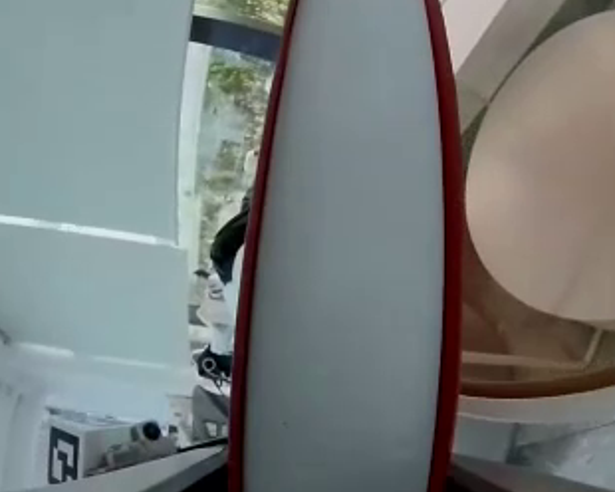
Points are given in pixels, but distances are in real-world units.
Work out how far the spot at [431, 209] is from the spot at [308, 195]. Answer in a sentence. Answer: In the real scene, the spot at [431, 209] and the spot at [308, 195] are separated by 0.032 m, point to point.
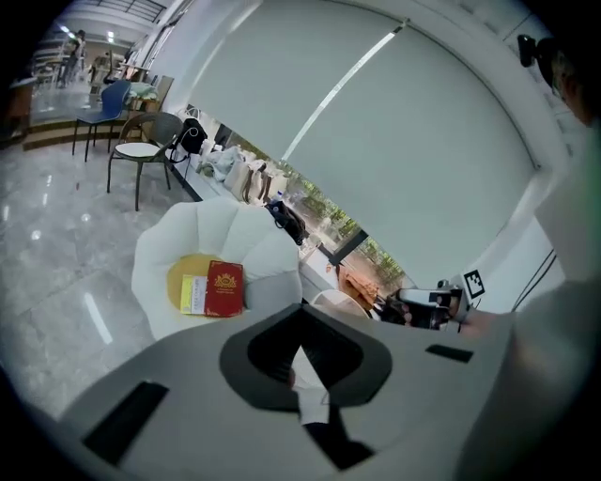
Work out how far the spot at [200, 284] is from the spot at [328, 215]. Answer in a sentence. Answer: In the real scene, the spot at [200, 284] and the spot at [328, 215] are separated by 1.274 m, point to point.
